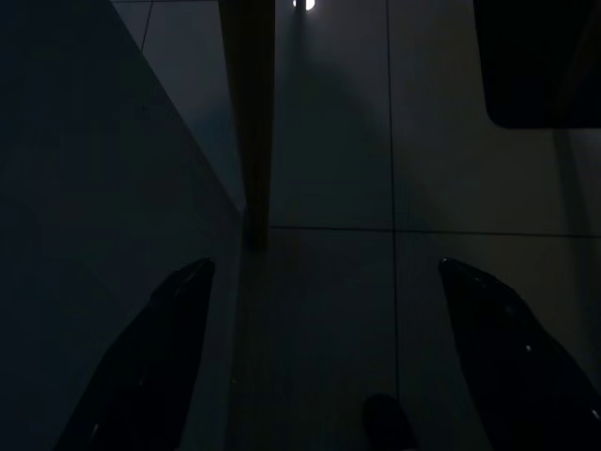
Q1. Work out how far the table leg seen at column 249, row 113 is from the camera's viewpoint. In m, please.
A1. The table leg seen at column 249, row 113 sits about 0.418m away.

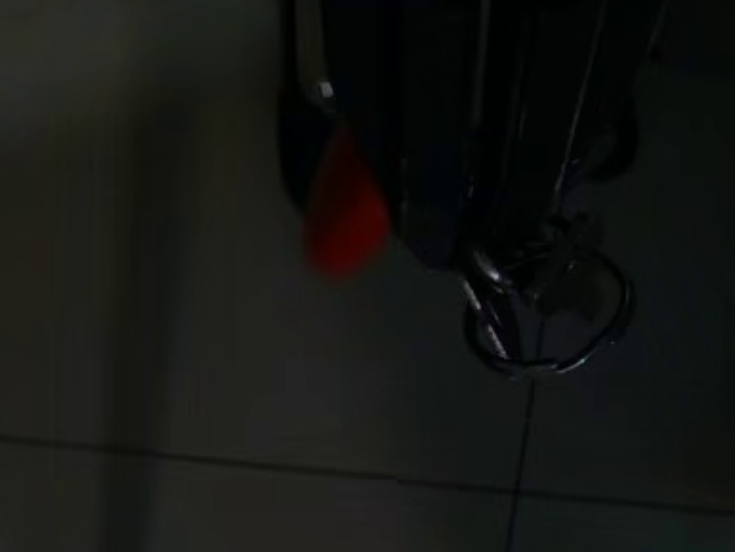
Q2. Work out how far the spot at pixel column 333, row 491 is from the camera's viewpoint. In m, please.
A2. The spot at pixel column 333, row 491 sits about 0.679m away.

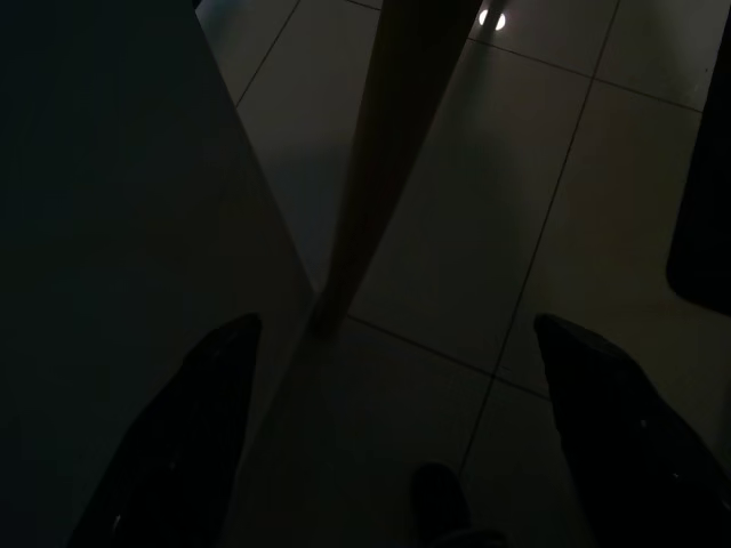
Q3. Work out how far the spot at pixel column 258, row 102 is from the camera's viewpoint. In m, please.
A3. The spot at pixel column 258, row 102 sits about 0.823m away.

